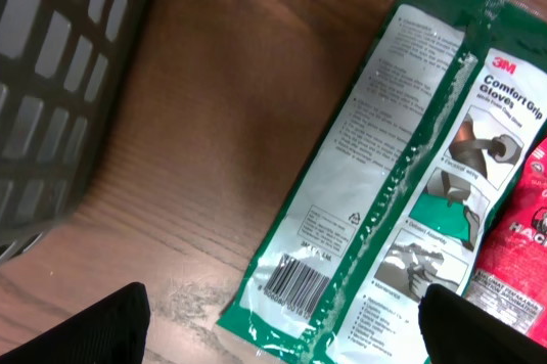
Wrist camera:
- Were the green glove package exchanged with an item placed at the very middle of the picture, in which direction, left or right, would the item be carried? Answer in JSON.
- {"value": "right"}
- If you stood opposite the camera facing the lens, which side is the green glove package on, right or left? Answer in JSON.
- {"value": "left"}
